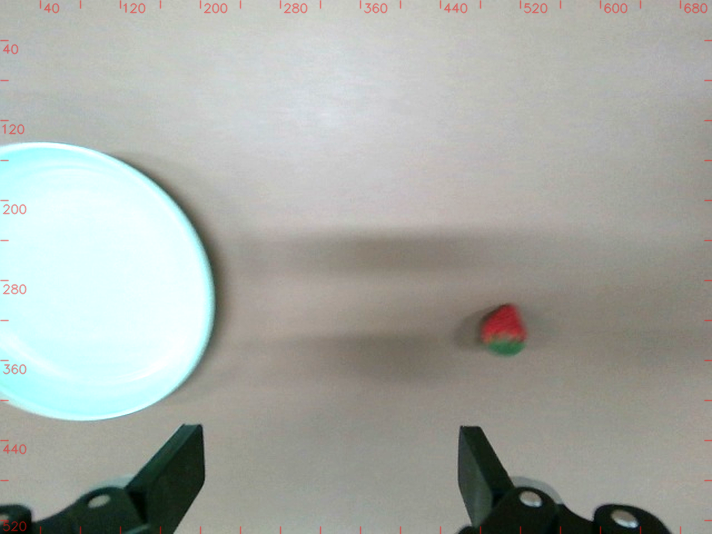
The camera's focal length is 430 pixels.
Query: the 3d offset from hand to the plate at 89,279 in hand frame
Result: left by 19.1 centimetres, up by 4.3 centimetres, forward by 15.8 centimetres
